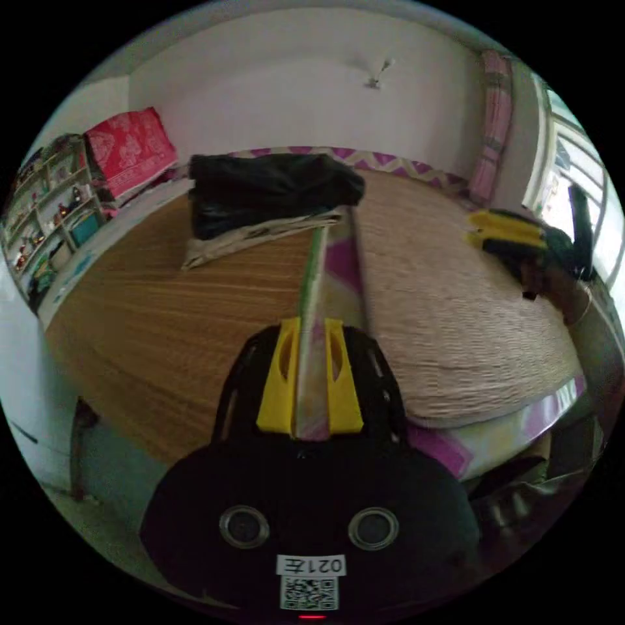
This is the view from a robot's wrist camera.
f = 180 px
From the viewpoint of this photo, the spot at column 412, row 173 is 142.9 centimetres away.
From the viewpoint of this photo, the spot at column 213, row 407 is 19.9 centimetres away.
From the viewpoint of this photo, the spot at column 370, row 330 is 29.3 centimetres away.
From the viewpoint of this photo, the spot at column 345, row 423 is 6.2 centimetres away.
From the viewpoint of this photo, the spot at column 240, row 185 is 33.8 centimetres away.
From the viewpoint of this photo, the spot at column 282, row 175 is 37.0 centimetres away.
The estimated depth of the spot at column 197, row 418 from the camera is 18.7 centimetres.
